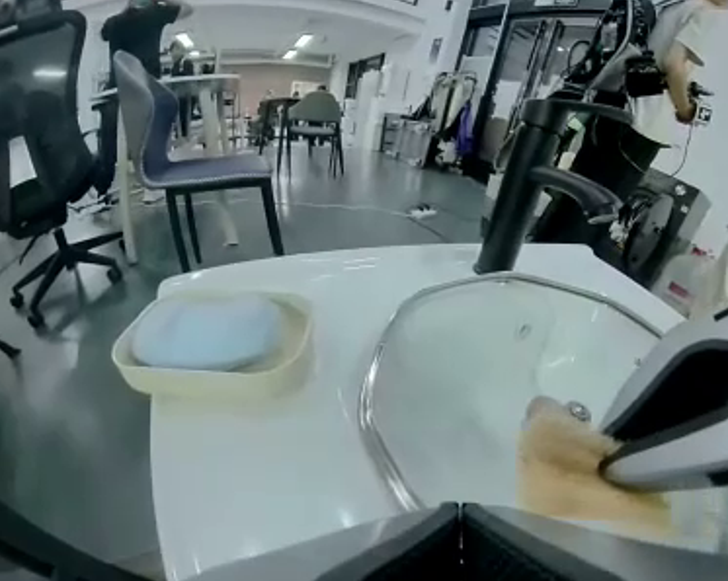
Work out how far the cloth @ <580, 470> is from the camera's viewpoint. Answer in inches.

3.9 in

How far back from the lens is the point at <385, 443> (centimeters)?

12.9 cm

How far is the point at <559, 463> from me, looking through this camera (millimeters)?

105 mm

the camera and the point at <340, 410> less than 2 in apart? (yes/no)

No

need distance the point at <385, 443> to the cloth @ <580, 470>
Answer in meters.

0.102 m

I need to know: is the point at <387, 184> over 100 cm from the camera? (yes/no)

Yes

